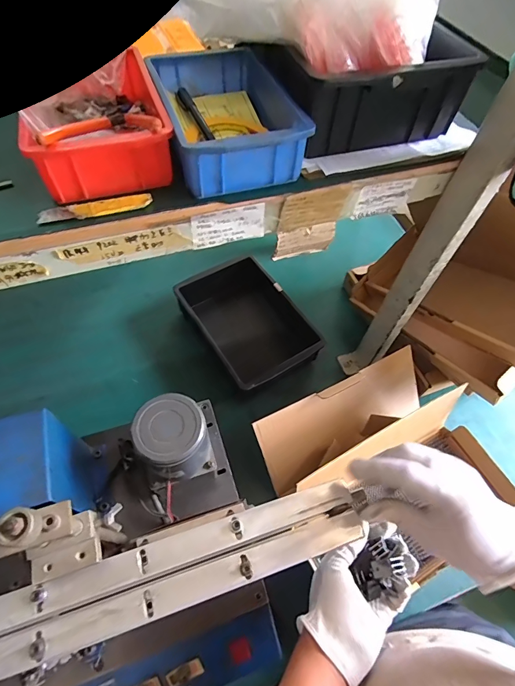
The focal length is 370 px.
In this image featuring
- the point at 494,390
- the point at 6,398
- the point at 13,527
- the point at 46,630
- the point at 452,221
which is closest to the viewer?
the point at 13,527

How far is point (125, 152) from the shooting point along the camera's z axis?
346 mm

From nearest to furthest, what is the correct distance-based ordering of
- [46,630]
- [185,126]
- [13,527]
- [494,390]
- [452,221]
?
1. [13,527]
2. [46,630]
3. [185,126]
4. [452,221]
5. [494,390]

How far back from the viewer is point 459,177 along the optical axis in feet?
1.501

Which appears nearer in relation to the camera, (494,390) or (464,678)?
(464,678)

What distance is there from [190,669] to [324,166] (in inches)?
22.50

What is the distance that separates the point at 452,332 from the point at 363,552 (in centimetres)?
42.1

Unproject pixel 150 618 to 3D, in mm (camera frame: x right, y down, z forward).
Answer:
(-88, 227, 303)

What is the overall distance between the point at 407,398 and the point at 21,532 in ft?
2.107

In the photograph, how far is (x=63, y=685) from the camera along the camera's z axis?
369 mm

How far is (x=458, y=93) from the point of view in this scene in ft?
1.332

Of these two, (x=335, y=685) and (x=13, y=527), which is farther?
(x=335, y=685)

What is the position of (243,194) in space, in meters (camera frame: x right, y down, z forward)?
(-0.014, -0.157, 0.390)

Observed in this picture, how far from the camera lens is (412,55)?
1.236 feet

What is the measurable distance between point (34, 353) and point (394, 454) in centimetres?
79.5

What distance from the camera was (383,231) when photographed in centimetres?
102.7

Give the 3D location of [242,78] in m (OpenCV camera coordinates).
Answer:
(-0.019, -0.333, 0.463)

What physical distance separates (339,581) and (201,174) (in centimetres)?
42.4

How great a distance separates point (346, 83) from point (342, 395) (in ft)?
1.435

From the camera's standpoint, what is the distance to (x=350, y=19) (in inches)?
13.16

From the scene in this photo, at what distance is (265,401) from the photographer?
74.6 cm

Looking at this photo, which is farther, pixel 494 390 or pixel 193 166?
pixel 494 390

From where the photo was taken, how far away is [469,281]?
2.409 feet
